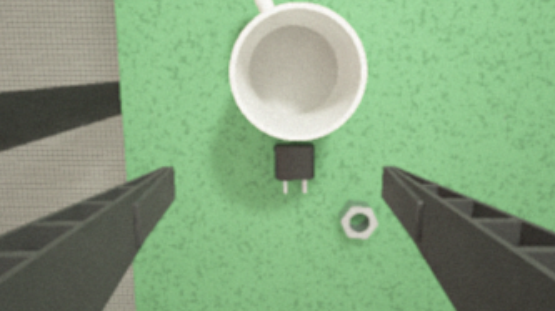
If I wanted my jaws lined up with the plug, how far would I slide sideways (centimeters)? 1.5 centimeters right
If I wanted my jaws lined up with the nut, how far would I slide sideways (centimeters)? 8.6 centimeters right
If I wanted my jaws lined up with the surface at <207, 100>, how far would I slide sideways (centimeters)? 6.9 centimeters left
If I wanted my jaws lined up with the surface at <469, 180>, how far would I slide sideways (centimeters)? 19.3 centimeters right
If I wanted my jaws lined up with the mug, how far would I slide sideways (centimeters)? 1.8 centimeters right
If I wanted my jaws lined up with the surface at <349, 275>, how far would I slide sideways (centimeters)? 7.4 centimeters right
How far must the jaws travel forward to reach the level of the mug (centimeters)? 17.8 centimeters
